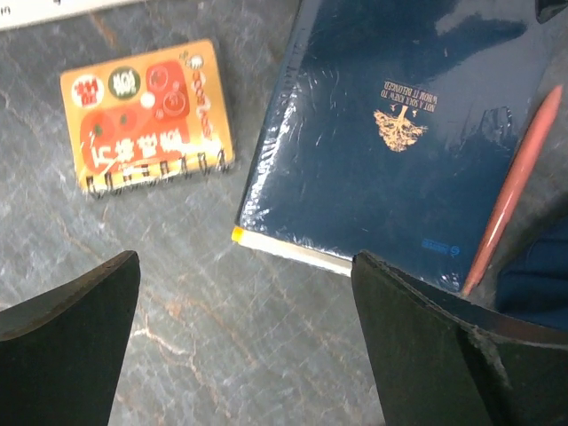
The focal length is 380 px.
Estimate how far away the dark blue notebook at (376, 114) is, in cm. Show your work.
Physical size ≈ 14.9 cm
Edges: (277, 86), (512, 154)
Apparent size = √((512 − 277)² + (154 − 86)²) = 245 px
Distance from the camera = focal length × physical size / apparent size = 380 × 14.9 / 245 = 23.1 cm
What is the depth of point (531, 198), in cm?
25.3
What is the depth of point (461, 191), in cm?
23.3
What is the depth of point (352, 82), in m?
0.229
